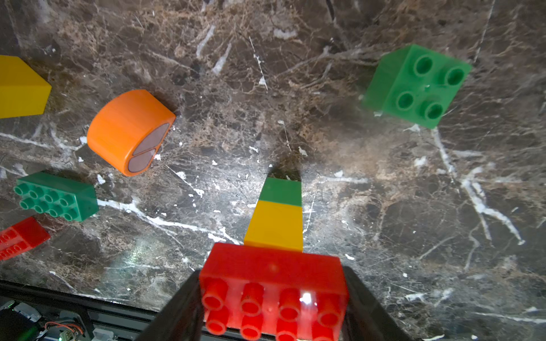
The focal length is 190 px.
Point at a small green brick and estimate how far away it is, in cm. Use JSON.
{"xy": [281, 191], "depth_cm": 15.1}
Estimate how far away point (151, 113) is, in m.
0.146
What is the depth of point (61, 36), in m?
0.152
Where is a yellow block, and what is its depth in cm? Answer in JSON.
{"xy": [275, 228], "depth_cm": 11.5}
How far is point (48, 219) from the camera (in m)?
0.229
